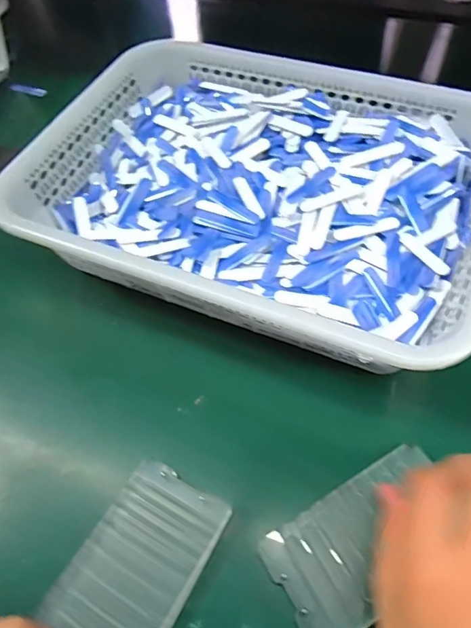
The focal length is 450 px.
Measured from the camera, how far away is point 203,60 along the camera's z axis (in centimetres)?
45.3

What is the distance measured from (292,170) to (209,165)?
73 millimetres

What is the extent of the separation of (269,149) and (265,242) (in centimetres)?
9.7

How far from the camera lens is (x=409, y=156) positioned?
0.372 meters

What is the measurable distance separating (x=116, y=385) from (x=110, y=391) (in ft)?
0.060

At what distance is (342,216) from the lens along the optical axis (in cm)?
36.0

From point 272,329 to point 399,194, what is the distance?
15.3 cm

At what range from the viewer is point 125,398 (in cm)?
106.2

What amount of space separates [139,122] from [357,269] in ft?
0.859

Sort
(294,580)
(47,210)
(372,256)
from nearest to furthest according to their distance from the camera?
(294,580)
(372,256)
(47,210)

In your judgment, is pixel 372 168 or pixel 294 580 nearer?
pixel 294 580

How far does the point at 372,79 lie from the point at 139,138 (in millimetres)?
217

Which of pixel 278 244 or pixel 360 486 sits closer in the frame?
pixel 360 486

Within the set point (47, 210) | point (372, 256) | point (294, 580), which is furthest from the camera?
point (47, 210)

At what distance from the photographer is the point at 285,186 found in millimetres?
378

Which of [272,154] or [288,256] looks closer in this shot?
[288,256]

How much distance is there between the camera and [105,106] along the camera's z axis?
426 mm

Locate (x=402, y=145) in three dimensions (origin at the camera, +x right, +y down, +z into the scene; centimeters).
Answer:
(13.9, -13.9, 37.6)

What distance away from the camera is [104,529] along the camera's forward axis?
0.280m

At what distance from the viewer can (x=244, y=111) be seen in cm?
41.7

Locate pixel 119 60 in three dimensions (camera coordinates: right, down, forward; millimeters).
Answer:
(-108, -235, 433)

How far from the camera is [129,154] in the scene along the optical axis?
1.390 ft

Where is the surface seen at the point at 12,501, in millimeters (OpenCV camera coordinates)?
(-489, 412, 984)
